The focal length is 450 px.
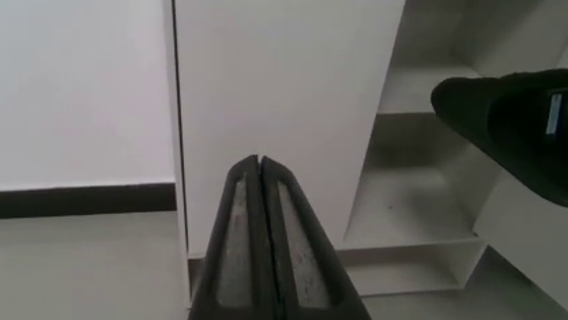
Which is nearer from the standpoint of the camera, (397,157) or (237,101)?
(237,101)

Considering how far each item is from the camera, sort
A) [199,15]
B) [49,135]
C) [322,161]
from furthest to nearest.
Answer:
[49,135], [322,161], [199,15]

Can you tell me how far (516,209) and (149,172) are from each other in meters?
0.543

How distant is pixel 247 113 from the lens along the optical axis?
466mm

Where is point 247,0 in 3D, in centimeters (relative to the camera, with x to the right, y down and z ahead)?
(-3.5, -14.2, 40.2)

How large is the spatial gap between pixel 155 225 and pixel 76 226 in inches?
5.32

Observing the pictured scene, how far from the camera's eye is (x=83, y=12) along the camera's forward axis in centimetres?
57.8

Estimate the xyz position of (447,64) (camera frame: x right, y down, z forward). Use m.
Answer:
(0.235, -0.138, 0.693)

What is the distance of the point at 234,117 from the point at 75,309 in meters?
0.396

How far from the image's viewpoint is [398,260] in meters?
0.766

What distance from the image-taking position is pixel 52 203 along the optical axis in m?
0.700

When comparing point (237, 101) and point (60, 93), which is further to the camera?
point (60, 93)

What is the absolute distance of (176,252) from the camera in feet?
2.315

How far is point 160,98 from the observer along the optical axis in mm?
664

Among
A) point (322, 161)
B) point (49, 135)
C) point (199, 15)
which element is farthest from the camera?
point (49, 135)

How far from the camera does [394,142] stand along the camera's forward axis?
800 mm

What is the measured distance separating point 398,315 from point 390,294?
0.037 meters

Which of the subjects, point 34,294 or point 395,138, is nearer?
point 34,294

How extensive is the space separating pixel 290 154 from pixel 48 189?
0.443 meters

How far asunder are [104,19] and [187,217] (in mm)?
300

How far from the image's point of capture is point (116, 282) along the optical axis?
647 millimetres

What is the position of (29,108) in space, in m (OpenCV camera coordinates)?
(-0.386, -0.080, 0.623)

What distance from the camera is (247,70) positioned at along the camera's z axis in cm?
43.9
